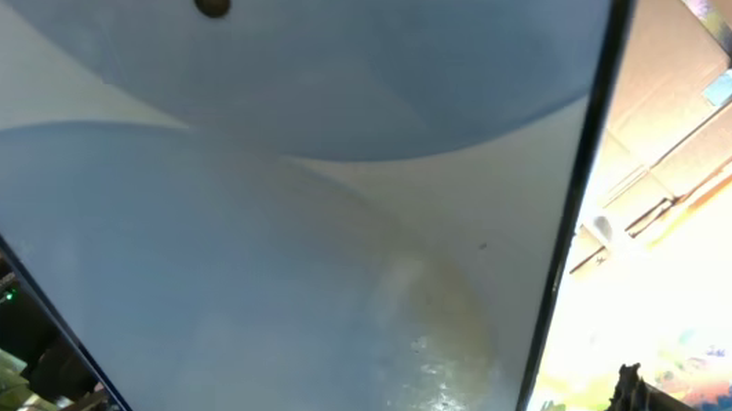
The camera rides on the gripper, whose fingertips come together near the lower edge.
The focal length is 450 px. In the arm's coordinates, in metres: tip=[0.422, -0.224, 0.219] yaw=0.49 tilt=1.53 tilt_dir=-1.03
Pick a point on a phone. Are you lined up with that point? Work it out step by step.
Phone: pixel (265, 175)
Going straight down, the gripper lands at: (362, 403)
Gap right in the image ≈ 0.035 m (as if seen from straight overhead; perspective puts the point's pixel left of the landing spot)
Gap up in the image ≈ 0.017 m
Image right, in the arm's axes = (cos(yaw), sin(yaw)) = (cos(0.49), sin(0.49)) = (0.882, 0.471)
Image up, in the arm's axes = (-sin(yaw), cos(yaw)) = (-0.471, 0.882)
Move = gap right * image right + gap up * image up = 0.035 * (0.882, 0.471) + 0.017 * (-0.471, 0.882) = (0.023, 0.031) m
New position = tip + move = (0.422, -0.224) + (0.023, 0.031) = (0.445, -0.193) m
Length of the move = sqrt(0.023^2 + 0.031^2) = 0.039 m
Lined up (within 0.02 m)? 0.039 >= 0.02, so no
